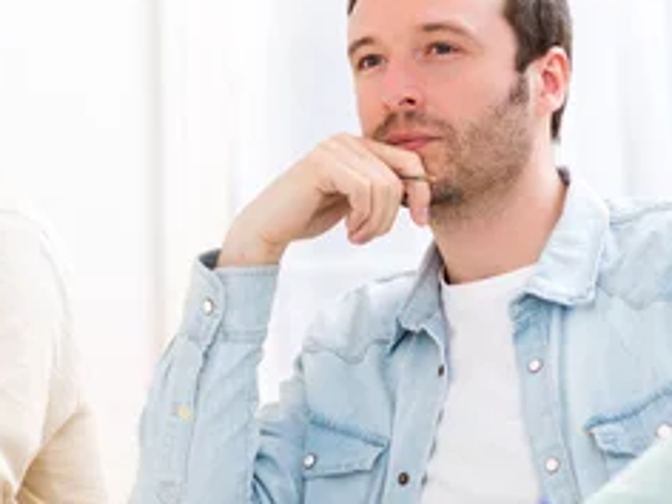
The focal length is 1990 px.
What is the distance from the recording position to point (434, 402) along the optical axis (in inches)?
81.5

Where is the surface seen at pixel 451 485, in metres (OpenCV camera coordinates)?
(0.12, 0.24, 2.06)

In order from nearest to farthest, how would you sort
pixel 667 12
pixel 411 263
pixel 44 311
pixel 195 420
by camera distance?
1. pixel 195 420
2. pixel 44 311
3. pixel 667 12
4. pixel 411 263

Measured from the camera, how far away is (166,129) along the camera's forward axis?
3.74 m

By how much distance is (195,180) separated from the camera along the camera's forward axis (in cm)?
373

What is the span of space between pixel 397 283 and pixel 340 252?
4.45 ft

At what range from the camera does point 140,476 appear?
1.99 m

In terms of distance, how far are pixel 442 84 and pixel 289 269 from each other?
54.4 inches

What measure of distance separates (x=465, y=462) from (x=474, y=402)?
7cm

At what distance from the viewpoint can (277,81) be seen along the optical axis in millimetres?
3638

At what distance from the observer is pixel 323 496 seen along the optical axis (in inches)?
82.1

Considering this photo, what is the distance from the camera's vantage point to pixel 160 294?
3765 millimetres

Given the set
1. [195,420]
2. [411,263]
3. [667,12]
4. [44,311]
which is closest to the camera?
[195,420]

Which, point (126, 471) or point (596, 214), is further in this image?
point (126, 471)

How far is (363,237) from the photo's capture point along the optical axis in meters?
2.05

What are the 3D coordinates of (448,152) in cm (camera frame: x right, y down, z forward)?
(12, -11, 217)

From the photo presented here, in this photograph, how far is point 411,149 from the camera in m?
2.21

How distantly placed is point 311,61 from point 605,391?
5.51 feet

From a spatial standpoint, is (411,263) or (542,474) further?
(411,263)

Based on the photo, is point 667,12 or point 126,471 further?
point 126,471

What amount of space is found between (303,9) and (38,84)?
522 mm

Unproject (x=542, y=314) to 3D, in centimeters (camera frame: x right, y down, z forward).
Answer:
(21, 7, 206)

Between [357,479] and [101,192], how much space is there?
177cm
